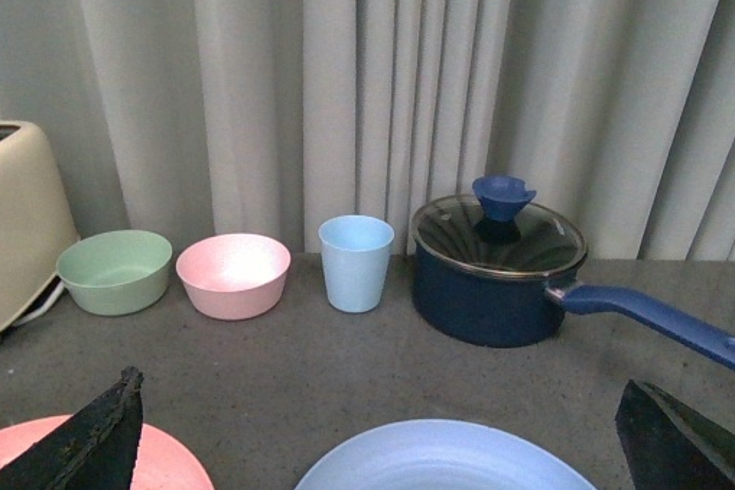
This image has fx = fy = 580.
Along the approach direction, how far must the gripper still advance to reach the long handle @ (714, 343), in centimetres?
The long handle @ (714, 343): 25.5cm.

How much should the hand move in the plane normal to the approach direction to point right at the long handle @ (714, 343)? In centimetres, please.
Go 27.1cm right and 18.5cm down.

